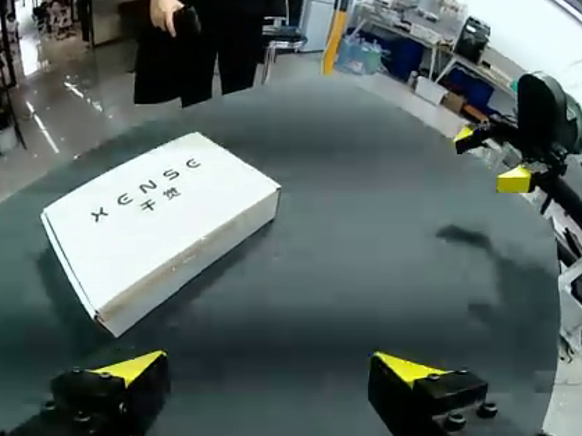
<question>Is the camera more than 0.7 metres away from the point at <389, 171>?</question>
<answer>No</answer>
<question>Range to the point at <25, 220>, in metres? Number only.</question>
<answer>0.240</answer>
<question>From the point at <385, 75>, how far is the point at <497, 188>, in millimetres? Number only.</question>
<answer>4209</answer>
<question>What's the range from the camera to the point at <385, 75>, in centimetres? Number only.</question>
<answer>373.4</answer>
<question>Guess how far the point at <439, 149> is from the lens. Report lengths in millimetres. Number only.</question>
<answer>523</answer>
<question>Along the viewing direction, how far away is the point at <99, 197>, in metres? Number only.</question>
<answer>0.225</answer>
